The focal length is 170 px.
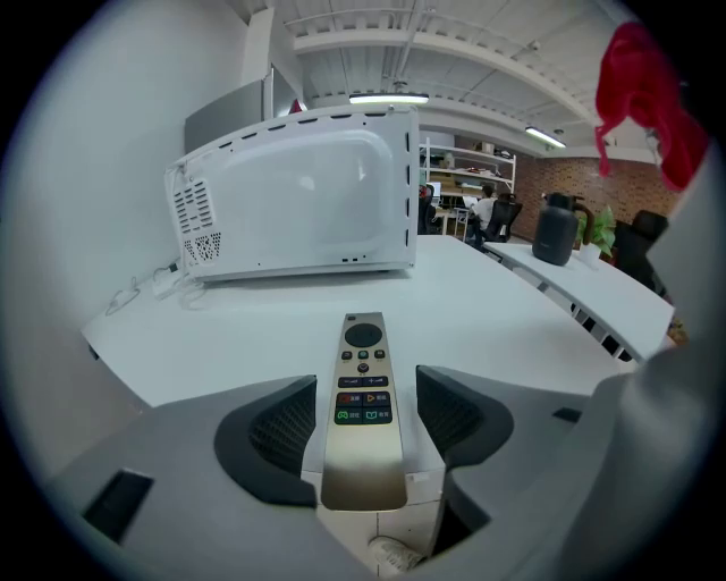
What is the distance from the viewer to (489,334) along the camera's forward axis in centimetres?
16.3

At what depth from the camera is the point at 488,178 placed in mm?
2623

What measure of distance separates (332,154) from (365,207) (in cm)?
8.1

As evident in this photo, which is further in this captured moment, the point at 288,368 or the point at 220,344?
the point at 220,344

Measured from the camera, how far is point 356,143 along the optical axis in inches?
7.00

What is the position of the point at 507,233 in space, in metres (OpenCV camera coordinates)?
(2.194, -0.834, 2.122)

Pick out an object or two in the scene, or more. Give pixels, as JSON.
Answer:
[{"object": "remote control", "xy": [363, 397]}]

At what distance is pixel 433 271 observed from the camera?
310 mm

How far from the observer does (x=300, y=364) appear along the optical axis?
5.75 inches

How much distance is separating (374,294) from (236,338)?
0.19 meters

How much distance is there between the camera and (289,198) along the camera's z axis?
21.1 cm

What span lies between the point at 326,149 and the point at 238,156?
0.446ft

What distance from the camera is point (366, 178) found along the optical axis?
202 mm

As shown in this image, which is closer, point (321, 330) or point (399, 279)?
point (321, 330)

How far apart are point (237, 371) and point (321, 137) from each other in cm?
28.7

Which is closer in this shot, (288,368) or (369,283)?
(288,368)

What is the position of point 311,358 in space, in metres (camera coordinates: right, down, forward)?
(-0.051, 0.068, 0.153)

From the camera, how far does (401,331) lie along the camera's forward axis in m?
0.18
